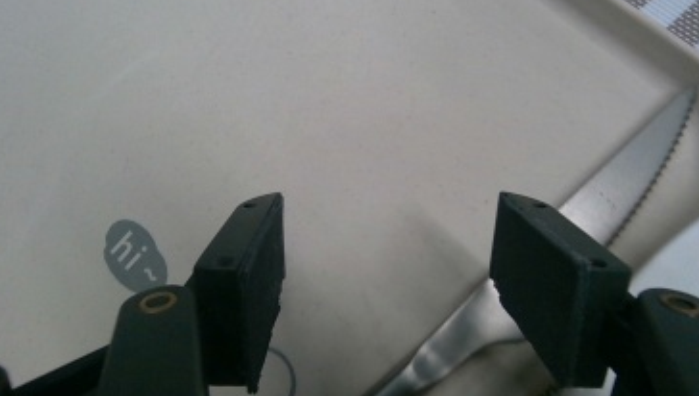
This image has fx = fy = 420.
- Tell me how far it is between point x=196, y=193 and the grey speech bubble at pixel x=137, y=254. (in millimeters)
- 30 millimeters
- Does point x=8, y=47 lie beyond 420 millimeters of the camera? Yes or no?
- no
- Point x=450, y=58 to point x=678, y=231, how far, in millimeters?
- 90 millimeters
- Say the depth of point x=450, y=58. (in millimeters)
- 153 millimeters
